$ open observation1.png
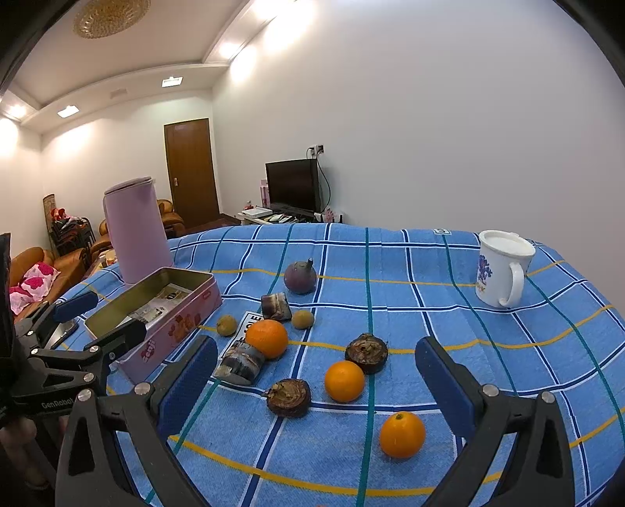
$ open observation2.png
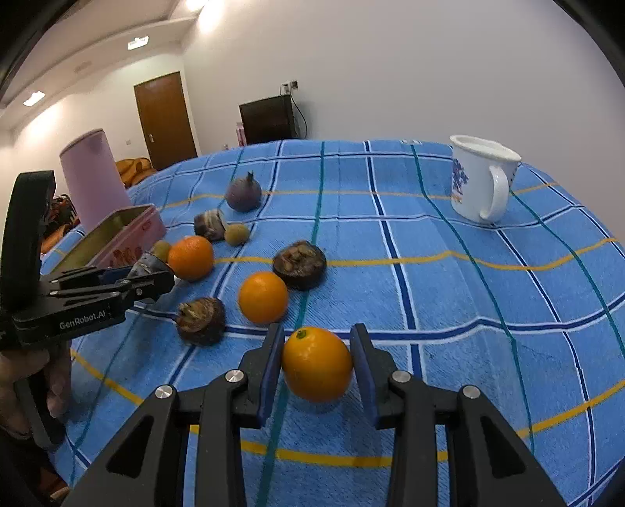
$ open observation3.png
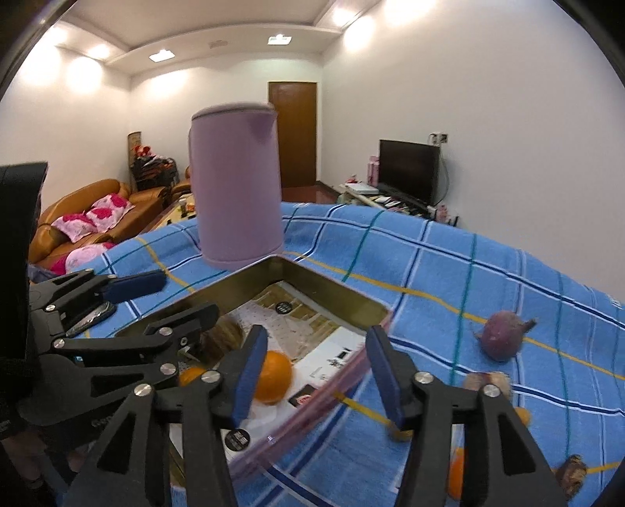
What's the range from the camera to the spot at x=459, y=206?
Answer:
140.3 cm
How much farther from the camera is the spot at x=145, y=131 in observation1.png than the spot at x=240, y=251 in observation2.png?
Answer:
267.5 cm
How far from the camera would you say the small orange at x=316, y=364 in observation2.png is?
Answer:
9.5 cm
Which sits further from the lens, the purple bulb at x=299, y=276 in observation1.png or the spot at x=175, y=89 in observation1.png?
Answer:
The spot at x=175, y=89 in observation1.png
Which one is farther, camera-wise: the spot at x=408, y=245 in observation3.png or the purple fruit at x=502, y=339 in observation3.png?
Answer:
The spot at x=408, y=245 in observation3.png
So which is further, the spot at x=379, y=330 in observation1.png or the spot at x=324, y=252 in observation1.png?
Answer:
The spot at x=324, y=252 in observation1.png
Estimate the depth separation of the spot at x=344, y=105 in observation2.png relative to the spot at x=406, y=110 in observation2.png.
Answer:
25.7 cm
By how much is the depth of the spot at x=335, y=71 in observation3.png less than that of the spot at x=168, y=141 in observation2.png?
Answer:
42.8 cm
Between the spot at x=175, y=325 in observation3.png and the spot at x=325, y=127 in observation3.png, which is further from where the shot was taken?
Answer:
The spot at x=325, y=127 in observation3.png
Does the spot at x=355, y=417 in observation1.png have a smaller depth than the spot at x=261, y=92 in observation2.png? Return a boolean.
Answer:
True
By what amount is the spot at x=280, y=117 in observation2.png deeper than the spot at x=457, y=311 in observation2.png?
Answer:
143.1 cm
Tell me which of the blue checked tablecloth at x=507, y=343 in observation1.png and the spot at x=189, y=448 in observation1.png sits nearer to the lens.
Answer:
The spot at x=189, y=448 in observation1.png
